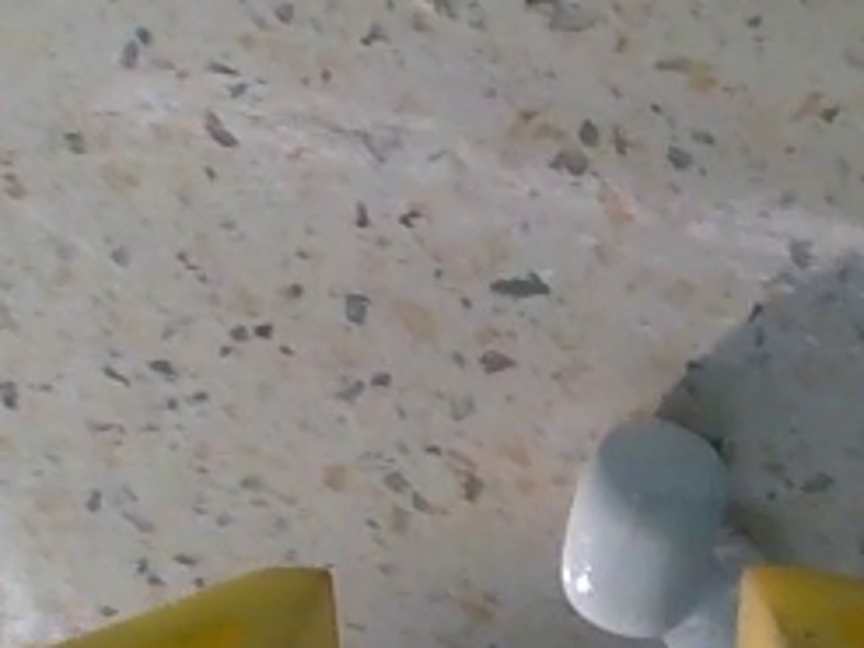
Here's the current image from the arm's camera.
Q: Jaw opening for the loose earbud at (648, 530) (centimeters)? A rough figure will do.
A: 2 centimeters wide.
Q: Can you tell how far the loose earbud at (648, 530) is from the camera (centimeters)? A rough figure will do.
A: 13 centimeters from the camera.
